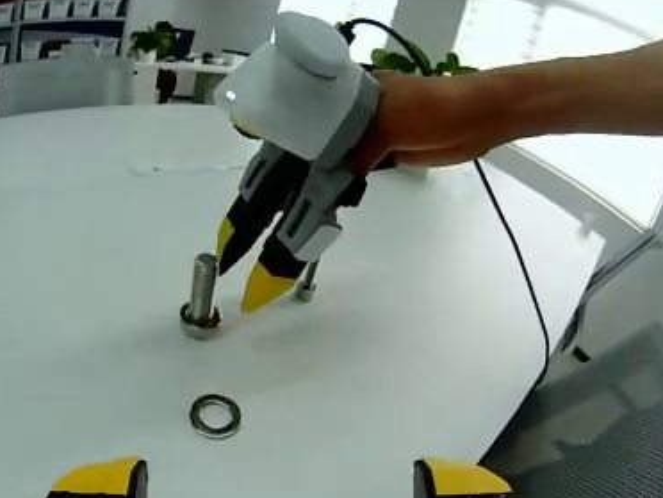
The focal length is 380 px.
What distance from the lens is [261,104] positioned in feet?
0.62

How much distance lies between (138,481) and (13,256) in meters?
0.36

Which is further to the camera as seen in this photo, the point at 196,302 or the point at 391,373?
the point at 391,373

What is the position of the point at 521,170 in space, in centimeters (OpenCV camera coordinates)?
(140.9, -60.6, 250.2)

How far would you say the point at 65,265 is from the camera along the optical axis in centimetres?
30.7

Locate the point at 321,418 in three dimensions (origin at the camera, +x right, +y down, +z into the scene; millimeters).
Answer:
(-5, 123, 257)

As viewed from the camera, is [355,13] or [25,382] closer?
[25,382]

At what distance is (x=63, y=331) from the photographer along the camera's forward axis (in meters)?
0.24

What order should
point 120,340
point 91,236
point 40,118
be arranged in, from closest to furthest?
point 120,340 < point 91,236 < point 40,118

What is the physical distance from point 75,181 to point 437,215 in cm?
68.2

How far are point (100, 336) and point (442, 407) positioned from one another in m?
0.30

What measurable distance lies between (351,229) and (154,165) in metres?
0.35

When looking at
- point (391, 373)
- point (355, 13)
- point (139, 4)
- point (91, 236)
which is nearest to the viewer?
point (391, 373)

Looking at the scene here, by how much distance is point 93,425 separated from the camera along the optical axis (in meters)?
0.19

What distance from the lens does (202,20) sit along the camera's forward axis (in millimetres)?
4597

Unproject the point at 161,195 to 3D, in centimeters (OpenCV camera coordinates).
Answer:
(-23.8, -8.2, 49.5)

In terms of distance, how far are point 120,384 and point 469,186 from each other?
3.928 ft

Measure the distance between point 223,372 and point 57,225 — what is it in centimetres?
28.8

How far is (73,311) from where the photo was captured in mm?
262

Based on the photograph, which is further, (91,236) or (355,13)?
(355,13)

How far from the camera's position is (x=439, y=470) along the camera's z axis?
9.3 centimetres

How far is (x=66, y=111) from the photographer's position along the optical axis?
834 mm

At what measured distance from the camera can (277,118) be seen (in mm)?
192
